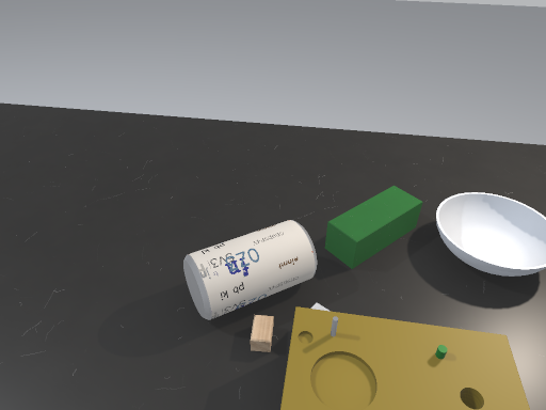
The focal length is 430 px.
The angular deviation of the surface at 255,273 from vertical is 36°.
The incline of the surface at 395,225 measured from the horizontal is 89°.
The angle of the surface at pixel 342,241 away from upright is 0°.
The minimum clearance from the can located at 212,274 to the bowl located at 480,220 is 15 cm.
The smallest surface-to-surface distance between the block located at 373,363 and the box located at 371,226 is 11 cm.
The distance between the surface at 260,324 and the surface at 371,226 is 17 cm.
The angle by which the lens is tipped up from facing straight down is 53°.
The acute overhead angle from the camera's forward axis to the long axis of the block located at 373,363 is 81°.
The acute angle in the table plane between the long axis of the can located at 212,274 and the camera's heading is 61°.
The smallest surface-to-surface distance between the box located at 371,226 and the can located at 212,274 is 4 cm.
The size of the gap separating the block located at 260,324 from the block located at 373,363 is 2 cm.
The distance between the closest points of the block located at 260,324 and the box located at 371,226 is 12 cm.
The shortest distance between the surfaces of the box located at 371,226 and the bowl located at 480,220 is 2 cm.
